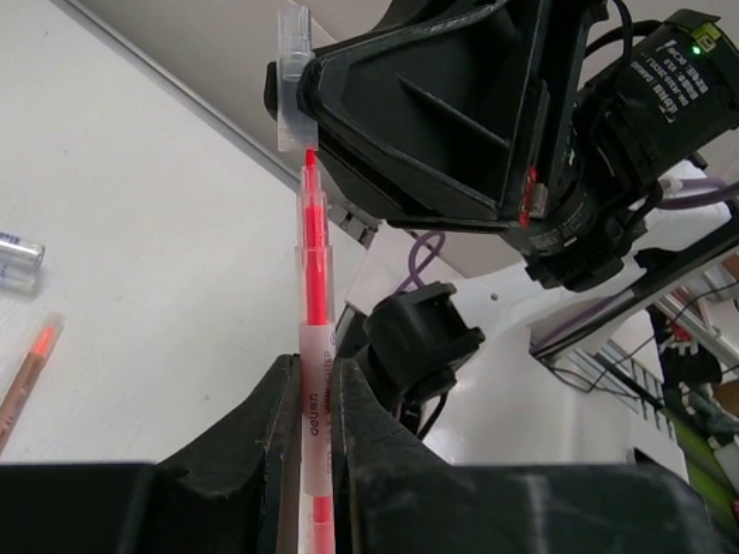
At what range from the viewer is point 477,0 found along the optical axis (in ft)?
0.601

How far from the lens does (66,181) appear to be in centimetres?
48.4

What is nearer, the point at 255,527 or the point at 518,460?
the point at 255,527

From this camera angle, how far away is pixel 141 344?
1.423 feet

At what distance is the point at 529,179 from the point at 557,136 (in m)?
0.021

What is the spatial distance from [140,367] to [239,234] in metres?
0.198

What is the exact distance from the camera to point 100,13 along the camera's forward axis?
684 millimetres

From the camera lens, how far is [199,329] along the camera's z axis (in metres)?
0.477

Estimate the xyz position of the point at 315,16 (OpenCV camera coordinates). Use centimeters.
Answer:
(-6.3, -29.8, 64.5)

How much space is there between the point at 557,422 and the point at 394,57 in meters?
0.663

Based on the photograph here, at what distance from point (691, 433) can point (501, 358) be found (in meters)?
2.841

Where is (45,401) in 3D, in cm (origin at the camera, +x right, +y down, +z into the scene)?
(-22.3, 8.5, 36.3)

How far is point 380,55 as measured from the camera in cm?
14.9

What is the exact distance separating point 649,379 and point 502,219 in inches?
35.44

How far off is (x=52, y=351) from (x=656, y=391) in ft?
3.010

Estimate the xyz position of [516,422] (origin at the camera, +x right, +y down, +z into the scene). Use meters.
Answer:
(0.178, 0.176, 0.667)

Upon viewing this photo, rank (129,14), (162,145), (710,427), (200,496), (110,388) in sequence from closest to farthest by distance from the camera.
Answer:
1. (200,496)
2. (110,388)
3. (162,145)
4. (129,14)
5. (710,427)

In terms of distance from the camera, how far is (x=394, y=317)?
1.450 ft

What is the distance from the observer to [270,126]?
28.39 inches

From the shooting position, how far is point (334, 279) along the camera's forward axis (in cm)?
62.9

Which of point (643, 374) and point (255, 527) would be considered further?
point (643, 374)

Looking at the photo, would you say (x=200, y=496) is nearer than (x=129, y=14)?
Yes

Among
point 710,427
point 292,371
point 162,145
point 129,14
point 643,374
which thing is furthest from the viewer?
point 710,427
